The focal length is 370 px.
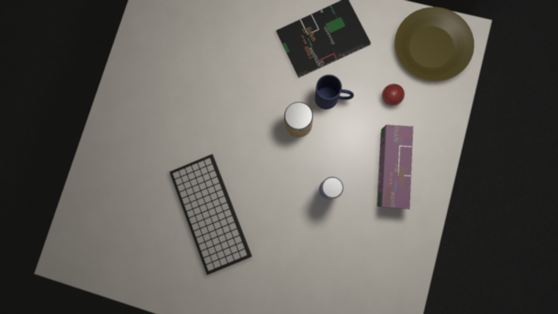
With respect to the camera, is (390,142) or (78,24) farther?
(78,24)

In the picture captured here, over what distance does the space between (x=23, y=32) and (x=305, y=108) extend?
5.923 ft

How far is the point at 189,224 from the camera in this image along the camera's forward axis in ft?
3.276

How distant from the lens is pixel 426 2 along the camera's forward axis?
4.282 ft

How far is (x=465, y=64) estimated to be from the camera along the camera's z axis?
99.4 centimetres

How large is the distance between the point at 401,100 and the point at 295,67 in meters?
0.304

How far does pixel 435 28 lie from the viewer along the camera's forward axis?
103.1 centimetres

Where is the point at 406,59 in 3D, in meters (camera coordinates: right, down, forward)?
(0.356, -0.271, 1.018)

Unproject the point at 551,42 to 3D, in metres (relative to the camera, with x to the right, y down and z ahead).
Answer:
(1.292, -0.545, 1.736)

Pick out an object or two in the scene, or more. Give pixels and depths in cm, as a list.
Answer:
- box [395,167]: 93.0 cm
- keyboard [210,214]: 99.5 cm
- mug [330,90]: 102.9 cm
- plate [434,43]: 102.6 cm

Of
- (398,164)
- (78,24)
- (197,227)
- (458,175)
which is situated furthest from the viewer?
(78,24)

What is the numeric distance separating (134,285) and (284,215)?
454 millimetres

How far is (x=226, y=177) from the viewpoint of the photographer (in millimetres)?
1022

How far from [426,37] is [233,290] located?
2.886ft

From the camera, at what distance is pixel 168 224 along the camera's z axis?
1016mm

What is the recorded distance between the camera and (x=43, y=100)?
186.4 cm

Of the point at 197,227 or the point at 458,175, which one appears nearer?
the point at 197,227

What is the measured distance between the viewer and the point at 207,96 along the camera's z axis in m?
1.054
